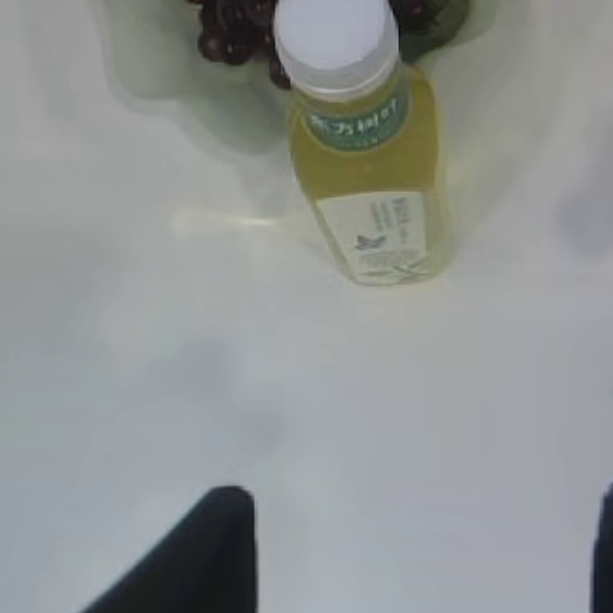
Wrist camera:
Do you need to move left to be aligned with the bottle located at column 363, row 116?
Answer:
Yep
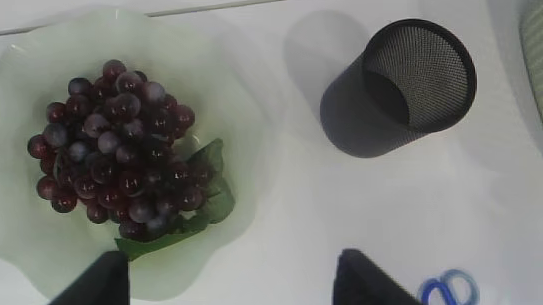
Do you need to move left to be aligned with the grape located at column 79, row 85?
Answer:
Yep
